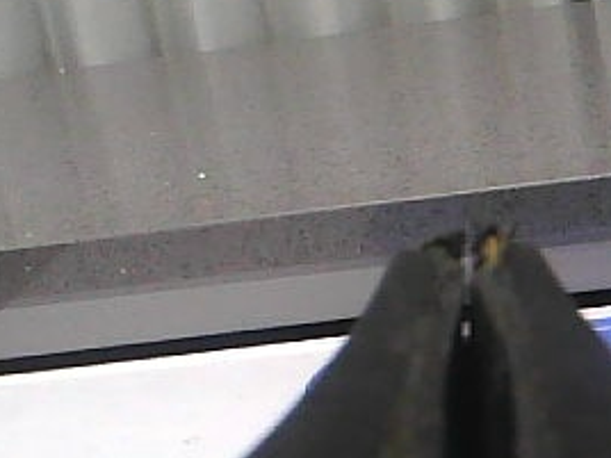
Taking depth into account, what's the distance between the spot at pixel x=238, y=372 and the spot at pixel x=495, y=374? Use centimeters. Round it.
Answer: 70 cm.
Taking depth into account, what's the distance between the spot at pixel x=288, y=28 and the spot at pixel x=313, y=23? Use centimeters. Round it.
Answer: 4 cm.
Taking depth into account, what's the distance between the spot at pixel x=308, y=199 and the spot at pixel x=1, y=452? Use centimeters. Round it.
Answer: 25 cm.
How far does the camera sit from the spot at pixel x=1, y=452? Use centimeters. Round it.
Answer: 77 cm.
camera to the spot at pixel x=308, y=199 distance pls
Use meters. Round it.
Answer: 0.80 m.
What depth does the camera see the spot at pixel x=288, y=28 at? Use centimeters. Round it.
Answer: 137 cm.
